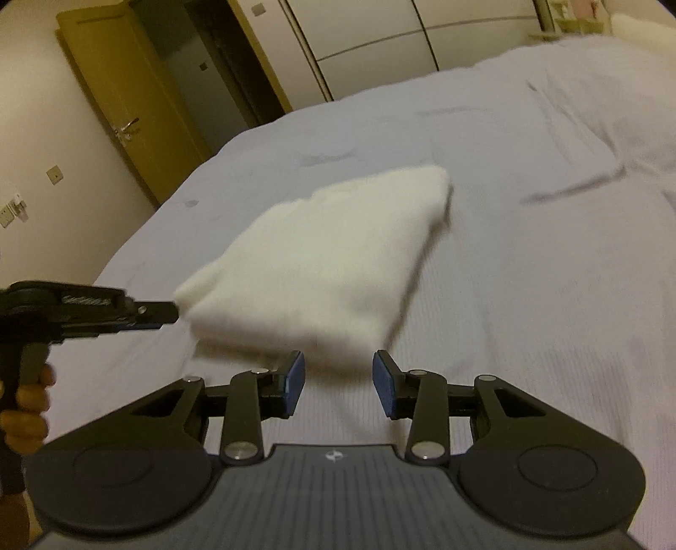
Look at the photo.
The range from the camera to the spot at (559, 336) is 0.20 m.
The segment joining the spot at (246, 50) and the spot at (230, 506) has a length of 3.63 m.
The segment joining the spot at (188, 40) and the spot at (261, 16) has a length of 1.39 m.
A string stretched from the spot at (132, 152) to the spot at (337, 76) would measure 1.53 m.
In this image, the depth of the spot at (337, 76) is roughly 1.97 m.
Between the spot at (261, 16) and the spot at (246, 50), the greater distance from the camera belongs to the spot at (246, 50).
